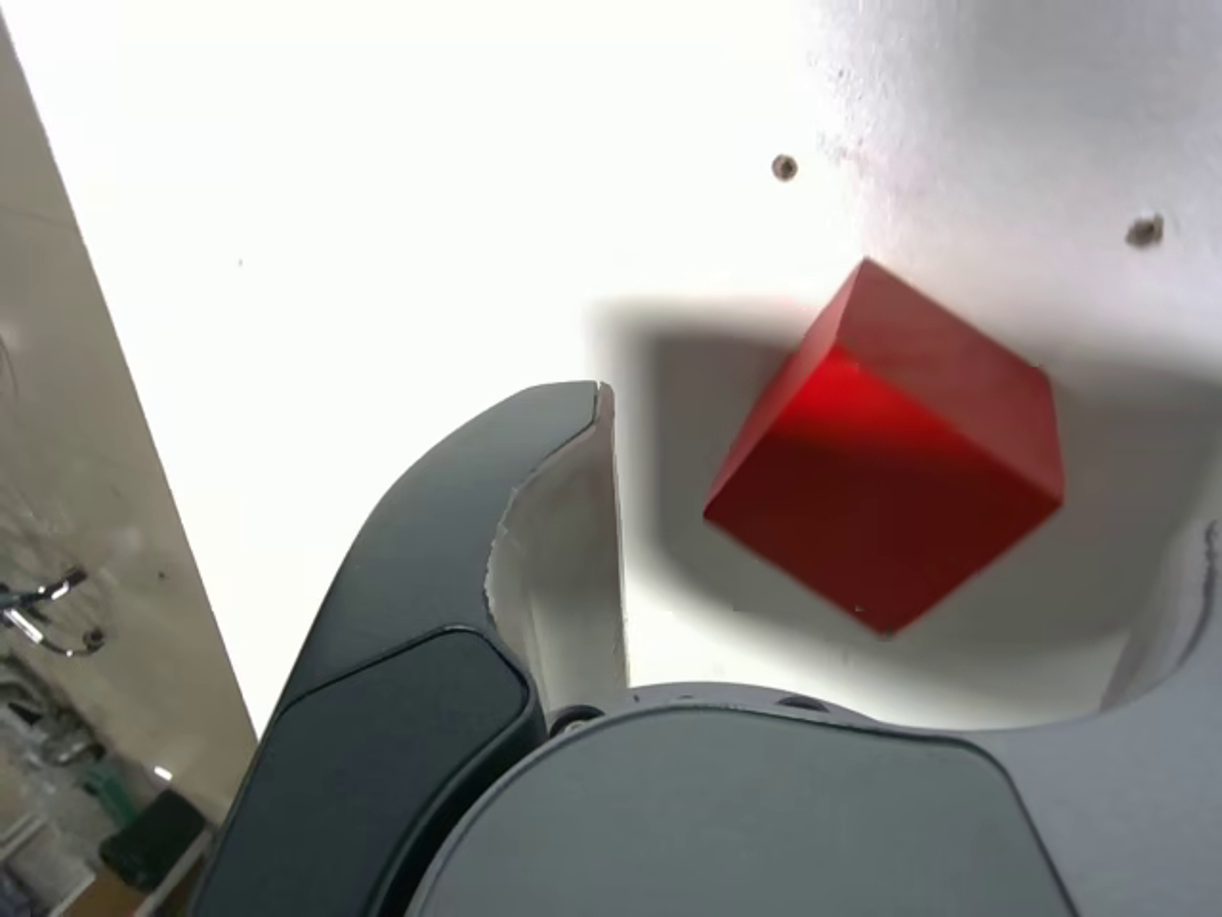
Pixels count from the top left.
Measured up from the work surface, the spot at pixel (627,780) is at 115 mm.
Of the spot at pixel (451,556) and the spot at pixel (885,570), the spot at pixel (885,570) is lower.
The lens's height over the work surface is 146 mm.
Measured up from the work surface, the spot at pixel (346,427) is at 0 mm.
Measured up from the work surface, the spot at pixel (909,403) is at 42 mm.
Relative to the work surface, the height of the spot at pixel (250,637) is 0 mm.
